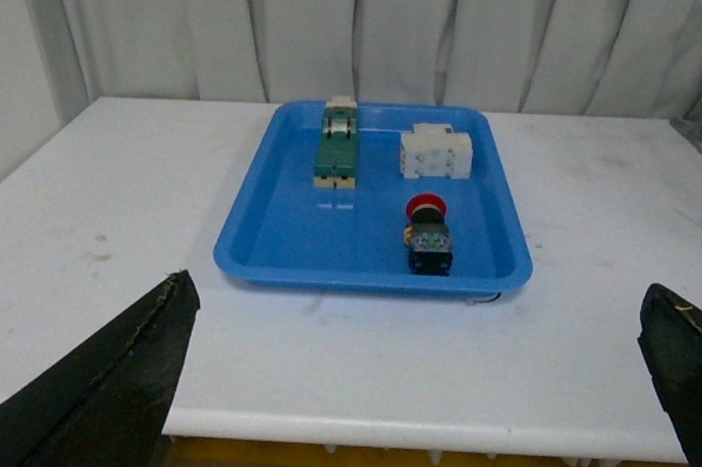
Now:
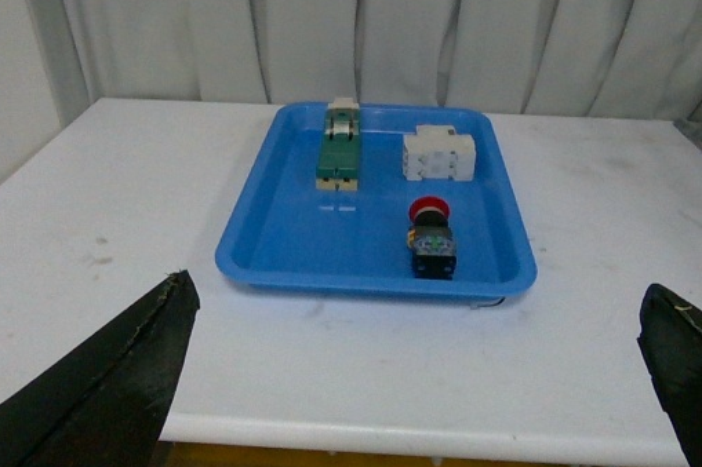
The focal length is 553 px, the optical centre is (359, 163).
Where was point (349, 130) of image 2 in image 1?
[347, 128]
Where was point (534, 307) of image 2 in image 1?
[530, 303]
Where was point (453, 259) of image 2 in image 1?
[449, 256]
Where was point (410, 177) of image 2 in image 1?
[407, 174]
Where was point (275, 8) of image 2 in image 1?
[273, 8]
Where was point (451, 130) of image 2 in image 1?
[448, 128]
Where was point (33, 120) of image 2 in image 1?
[33, 119]
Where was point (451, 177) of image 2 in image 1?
[448, 175]
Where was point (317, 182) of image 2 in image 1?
[315, 180]
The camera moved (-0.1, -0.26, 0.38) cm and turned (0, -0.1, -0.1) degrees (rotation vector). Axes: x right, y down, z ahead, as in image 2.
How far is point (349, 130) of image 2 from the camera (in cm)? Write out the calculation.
In image 1: (347, 128)
Lens distortion: small
Without the rotation = (347, 128) rotated by (0, 0.1, 0.1) degrees = (348, 128)
Parallax in y = 128 - 130 = -2 px, too small to triangulate
Depth by eye: about 62.4 cm
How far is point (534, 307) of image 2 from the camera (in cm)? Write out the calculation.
In image 1: (530, 303)
Lens distortion: small
Without the rotation = (530, 303) rotated by (0, 0.1, 0.1) degrees = (531, 303)
Parallax in y = 303 - 307 = -4 px, too small to triangulate
Depth by eye: about 45.4 cm
